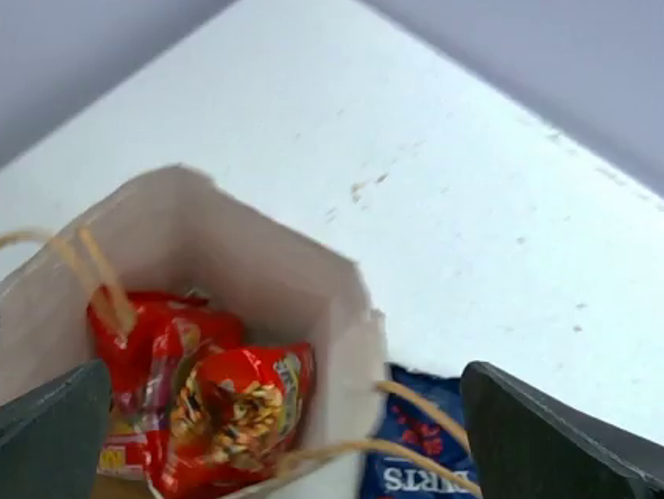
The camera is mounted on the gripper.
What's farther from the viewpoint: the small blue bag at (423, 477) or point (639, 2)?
Point (639, 2)
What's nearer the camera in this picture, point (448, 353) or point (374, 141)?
Point (448, 353)
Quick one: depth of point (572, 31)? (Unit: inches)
26.8 in
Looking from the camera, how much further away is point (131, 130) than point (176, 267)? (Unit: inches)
10.1 in
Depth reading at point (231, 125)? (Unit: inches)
27.9 in
